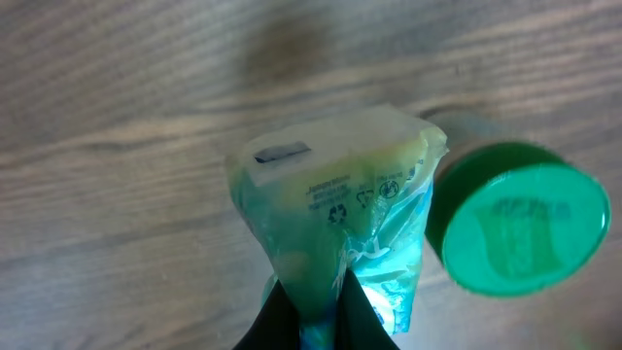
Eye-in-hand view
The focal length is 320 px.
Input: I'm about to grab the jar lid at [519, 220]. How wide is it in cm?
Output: I'd estimate 6.2 centimetres.
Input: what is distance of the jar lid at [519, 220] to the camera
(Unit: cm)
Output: Roughly 12.3 centimetres.
